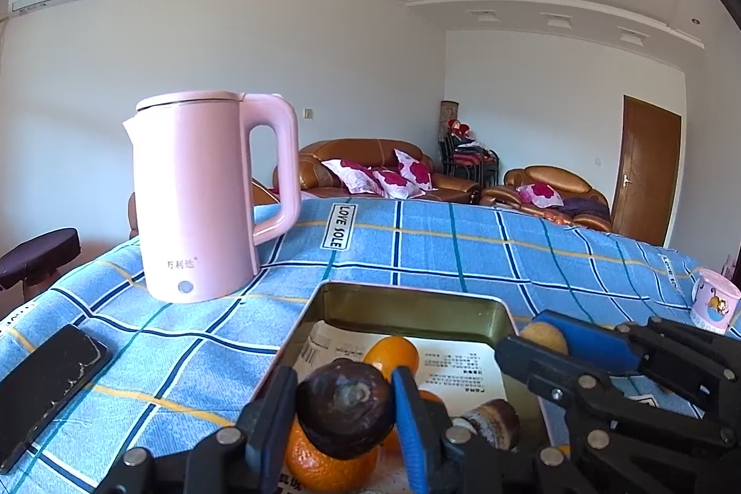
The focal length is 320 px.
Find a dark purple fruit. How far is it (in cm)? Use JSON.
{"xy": [345, 410], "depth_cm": 10.5}
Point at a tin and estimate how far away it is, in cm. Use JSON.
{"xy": [407, 303], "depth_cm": 25.1}
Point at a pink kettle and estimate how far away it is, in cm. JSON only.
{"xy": [212, 199], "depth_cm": 28.5}
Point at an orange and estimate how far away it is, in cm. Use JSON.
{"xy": [324, 470], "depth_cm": 12.8}
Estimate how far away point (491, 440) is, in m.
0.137
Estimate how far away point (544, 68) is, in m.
2.698
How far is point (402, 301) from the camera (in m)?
0.251
